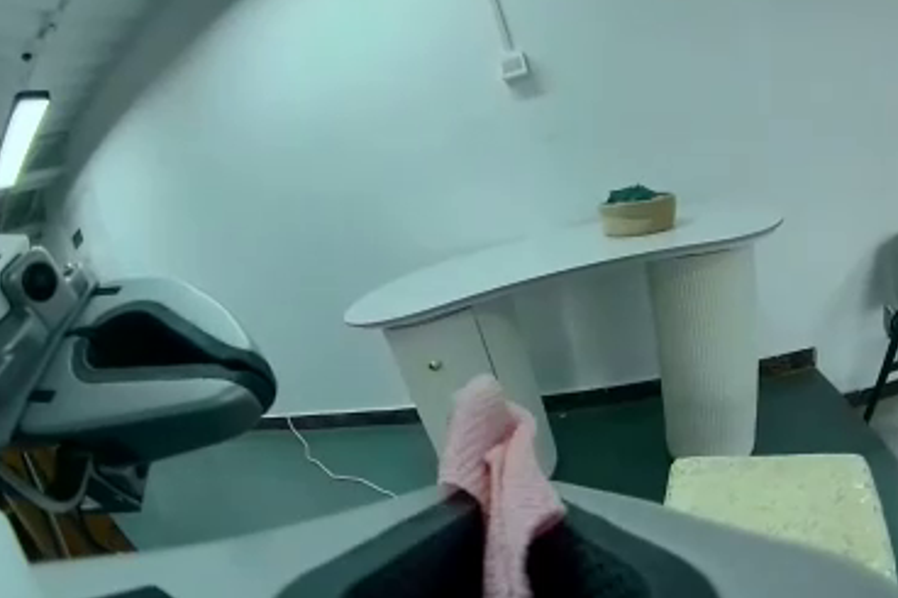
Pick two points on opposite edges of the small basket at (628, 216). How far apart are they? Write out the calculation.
True size ≈ 18.6 cm
Edge pixels: (603, 223), (675, 210)
Apparent size = sqrt((675 - 603)^2 + (223 - 210)^2) = 73 px
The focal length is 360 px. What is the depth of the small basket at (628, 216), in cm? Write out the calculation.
Depth = focal length * true size / apparent size = 360 * 18.6 / 73 = 91.7 cm
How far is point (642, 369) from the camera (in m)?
1.400
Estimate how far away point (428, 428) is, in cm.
107.9
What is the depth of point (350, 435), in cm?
179.5
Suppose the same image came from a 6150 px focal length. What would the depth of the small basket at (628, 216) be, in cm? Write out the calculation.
Depth = focal length * true size / apparent size = 6150 * 18.6 / 73 = 1567.0 cm
